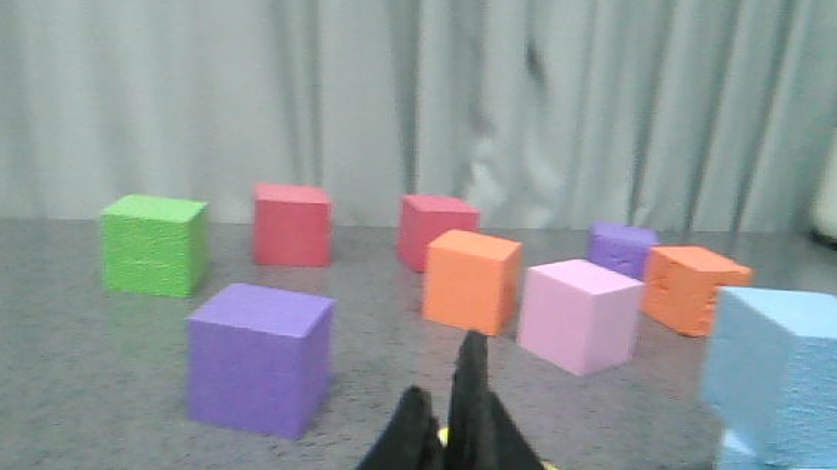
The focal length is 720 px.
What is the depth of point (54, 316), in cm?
48.7
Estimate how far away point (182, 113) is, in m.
0.698
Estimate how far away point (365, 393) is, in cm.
44.1
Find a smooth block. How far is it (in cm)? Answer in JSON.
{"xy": [809, 375], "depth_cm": 29.4}
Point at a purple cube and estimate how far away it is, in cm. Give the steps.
Location: (259, 340)
Edges: (247, 429), (268, 288)
Size in the image = √((268 − 247)² + (429 − 288)²) = 143 px
Actual size ≈ 7.9 cm
Distance = focal length × actual size / size in the image = 720 × 7.9 / 143 = 39.8 cm
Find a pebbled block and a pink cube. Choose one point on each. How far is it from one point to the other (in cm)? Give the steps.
Pebbled block: pixel (154, 251), depth ≈ 53.2 cm
Pink cube: pixel (579, 306), depth ≈ 49.4 cm
Difference across the image ≈ 30.6 cm
Depth difference = 53.2 − 49.4 = 3.8 cm
Distance = √(difference across the image² + depth difference²) = √(30.6² + 3.8²) = 30.8 cm
